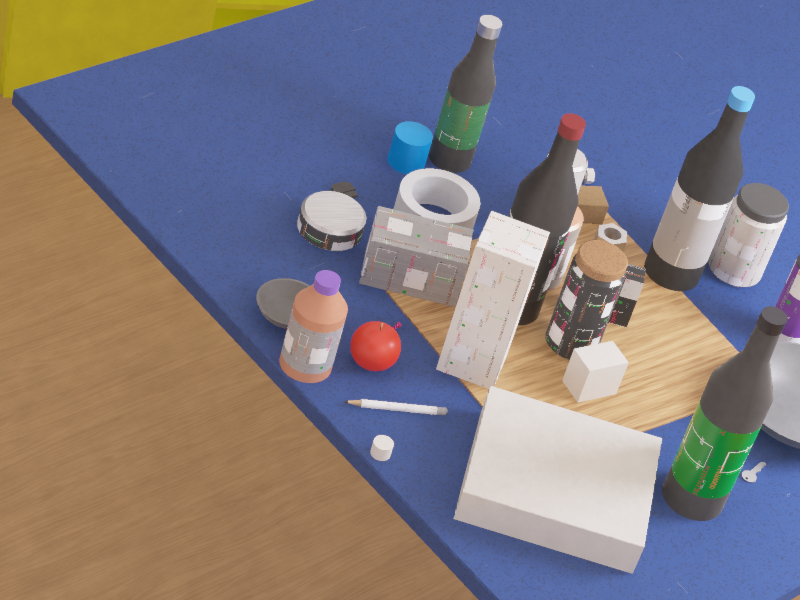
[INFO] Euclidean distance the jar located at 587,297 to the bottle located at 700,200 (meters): 0.2
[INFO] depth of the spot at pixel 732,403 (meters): 2.5
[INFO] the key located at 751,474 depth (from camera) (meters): 2.7
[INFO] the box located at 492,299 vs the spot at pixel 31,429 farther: spot at pixel 31,429
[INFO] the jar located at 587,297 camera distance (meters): 2.7
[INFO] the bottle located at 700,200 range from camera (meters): 2.9
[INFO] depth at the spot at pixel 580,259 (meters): 2.7
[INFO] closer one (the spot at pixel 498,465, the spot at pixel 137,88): spot at pixel 498,465
